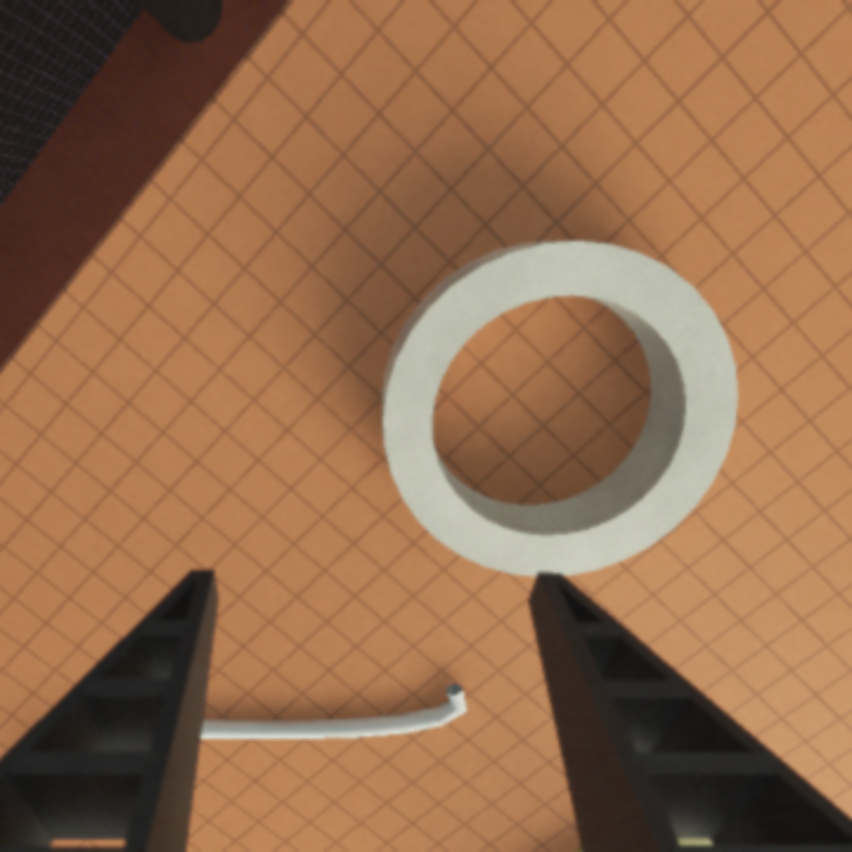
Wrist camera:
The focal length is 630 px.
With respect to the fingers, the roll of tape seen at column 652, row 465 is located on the right.
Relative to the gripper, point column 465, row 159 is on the right.
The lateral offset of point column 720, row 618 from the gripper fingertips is 0.136 metres right.
